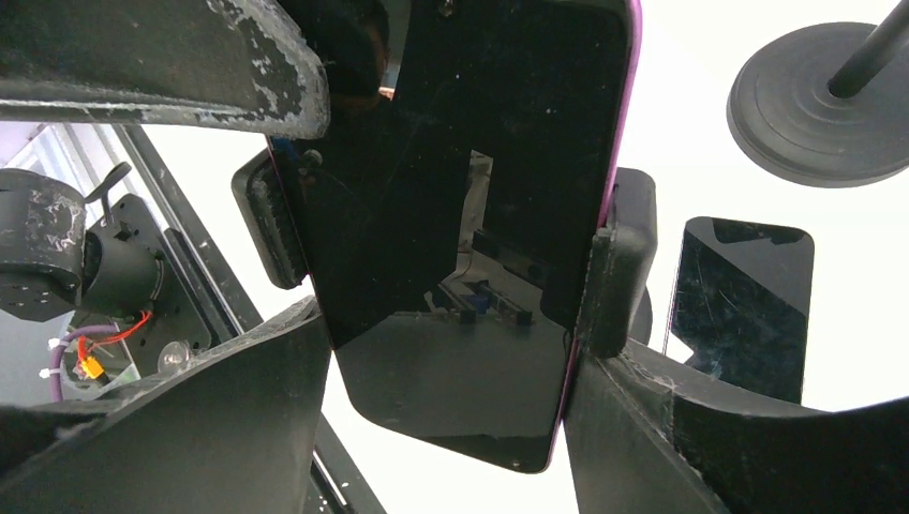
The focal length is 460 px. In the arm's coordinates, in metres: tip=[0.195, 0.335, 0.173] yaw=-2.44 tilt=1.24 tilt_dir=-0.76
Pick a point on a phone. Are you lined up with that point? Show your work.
Phone: pixel (449, 187)
Going straight down, the gripper lands at: (443, 311)
Offset right in the image ≈ 0.022 m
Offset up in the image ≈ 0.009 m
Image right, in the arm's axes = (cos(yaw), sin(yaw)) = (cos(-2.44), sin(-2.44)) = (-0.764, -0.645)
Image up, in the arm's axes = (-sin(yaw), cos(yaw)) = (0.645, -0.764)
Move = offset right × image right + offset up × image up = 0.022 × (-0.764, -0.645) + 0.009 × (0.645, -0.764) = (-0.011, -0.021) m
Target = tip + move = (0.195, 0.335) + (-0.011, -0.021) = (0.184, 0.314) m
Length of the move = √((-0.011)² + (-0.021)²) = 0.024 m
Lined up (within 0.02 m)? 0.024 ≥ 0.02, so no
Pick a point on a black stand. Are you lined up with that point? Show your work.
Black stand: pixel (819, 125)
Going straight down, the gripper lands at: (443, 311)
Offset right in the image ≈ 0.189 m
Offset up in the image ≈ 0.134 m
Image right, in the arm's axes = (cos(yaw), sin(yaw)) = (cos(-2.44), sin(-2.44)) = (-0.764, -0.645)
Image up, in the arm's axes = (-sin(yaw), cos(yaw)) = (0.645, -0.764)
Move = offset right × image right + offset up × image up = 0.189 × (-0.764, -0.645) + 0.134 × (0.645, -0.764) = (-0.058, -0.224) m
Target = tip + move = (0.195, 0.335) + (-0.058, -0.224) = (0.137, 0.111) m
Length of the move = √((-0.058)² + (-0.224)²) = 0.231 m
Lined up (within 0.02 m)? 0.231 ≥ 0.02, so no
